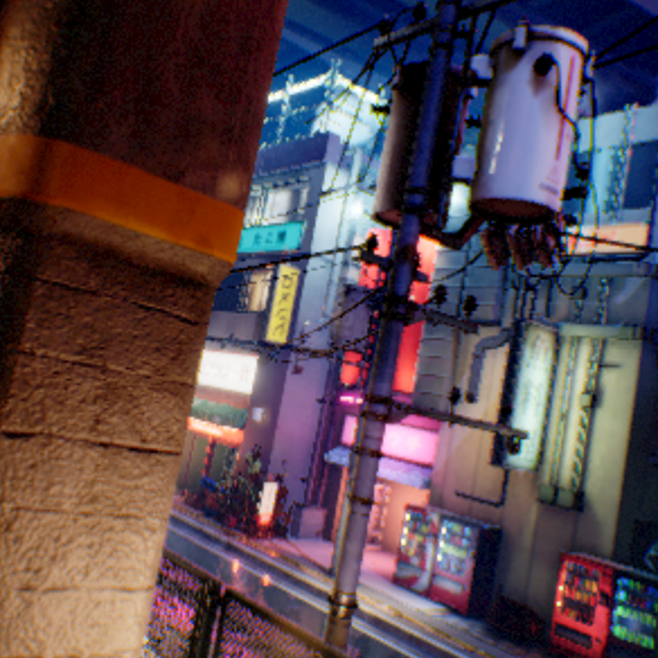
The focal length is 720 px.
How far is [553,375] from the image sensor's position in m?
18.1

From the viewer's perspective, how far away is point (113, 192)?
3.76 metres

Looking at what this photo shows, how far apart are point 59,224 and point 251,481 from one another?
18908 millimetres

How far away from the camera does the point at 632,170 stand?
17.8m

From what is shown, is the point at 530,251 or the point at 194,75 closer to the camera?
the point at 194,75

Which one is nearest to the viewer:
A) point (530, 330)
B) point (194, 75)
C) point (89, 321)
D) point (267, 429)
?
point (89, 321)

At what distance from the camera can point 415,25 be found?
759 centimetres

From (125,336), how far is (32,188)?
3.14ft

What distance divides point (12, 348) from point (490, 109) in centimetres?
496

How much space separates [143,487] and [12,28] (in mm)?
2732

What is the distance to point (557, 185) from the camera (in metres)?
6.65

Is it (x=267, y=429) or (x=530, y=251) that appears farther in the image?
(x=267, y=429)

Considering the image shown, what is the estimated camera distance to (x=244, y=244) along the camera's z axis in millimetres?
25463

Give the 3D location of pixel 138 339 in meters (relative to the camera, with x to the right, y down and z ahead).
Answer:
(-1.11, 0.05, 4.03)

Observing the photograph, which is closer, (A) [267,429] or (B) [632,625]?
(B) [632,625]

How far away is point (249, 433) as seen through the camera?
75.9ft

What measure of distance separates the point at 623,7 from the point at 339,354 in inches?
919

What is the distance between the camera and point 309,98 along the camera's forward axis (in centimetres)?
5102

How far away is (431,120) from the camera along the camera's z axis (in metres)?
6.90

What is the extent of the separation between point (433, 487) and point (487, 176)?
47.2ft

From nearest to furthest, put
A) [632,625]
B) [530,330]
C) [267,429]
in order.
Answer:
[632,625]
[530,330]
[267,429]

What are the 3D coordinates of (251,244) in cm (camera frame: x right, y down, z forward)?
(-287, -300, 2517)

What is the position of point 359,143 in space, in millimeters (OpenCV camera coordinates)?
(1967, -14139, 55014)
